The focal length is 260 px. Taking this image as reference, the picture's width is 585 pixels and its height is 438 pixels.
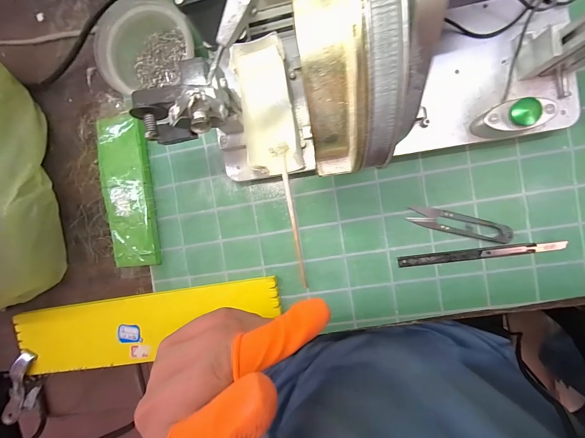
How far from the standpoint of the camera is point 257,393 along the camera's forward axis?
0.261 ft

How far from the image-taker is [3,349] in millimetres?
471

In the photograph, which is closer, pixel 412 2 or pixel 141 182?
pixel 412 2

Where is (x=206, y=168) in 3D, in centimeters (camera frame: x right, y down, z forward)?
(-10.4, -6.0, 31.9)

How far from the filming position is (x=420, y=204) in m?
0.289

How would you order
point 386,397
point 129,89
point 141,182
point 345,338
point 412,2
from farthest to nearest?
point 345,338 → point 141,182 → point 129,89 → point 386,397 → point 412,2

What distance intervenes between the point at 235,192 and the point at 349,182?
132mm

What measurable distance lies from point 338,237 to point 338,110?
0.195 m

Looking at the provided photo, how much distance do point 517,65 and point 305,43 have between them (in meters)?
0.260

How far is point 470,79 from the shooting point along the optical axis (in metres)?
0.260

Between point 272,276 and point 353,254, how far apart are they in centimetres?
9.6

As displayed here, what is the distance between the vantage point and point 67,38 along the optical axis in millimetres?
325

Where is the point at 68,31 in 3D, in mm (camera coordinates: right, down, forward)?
(-277, -233, 328)

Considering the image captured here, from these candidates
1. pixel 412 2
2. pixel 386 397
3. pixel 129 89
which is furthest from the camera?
pixel 129 89

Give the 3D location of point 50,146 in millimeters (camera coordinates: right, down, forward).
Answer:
(-303, -91, 332)

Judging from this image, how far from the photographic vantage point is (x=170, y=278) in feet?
1.080

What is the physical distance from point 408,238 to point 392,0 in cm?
24.3

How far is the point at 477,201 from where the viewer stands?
0.924 feet

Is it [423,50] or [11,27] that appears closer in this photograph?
[423,50]

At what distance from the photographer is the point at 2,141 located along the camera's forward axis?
11.23 inches

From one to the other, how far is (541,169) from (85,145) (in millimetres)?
523

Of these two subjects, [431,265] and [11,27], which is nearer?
[431,265]

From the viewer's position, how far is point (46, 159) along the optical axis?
32.5 centimetres
